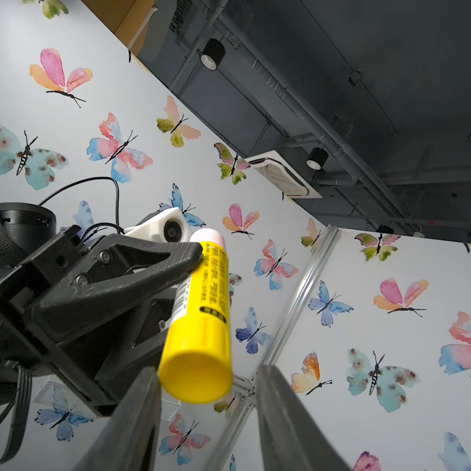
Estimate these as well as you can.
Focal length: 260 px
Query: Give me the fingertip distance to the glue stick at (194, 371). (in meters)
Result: 0.018m.
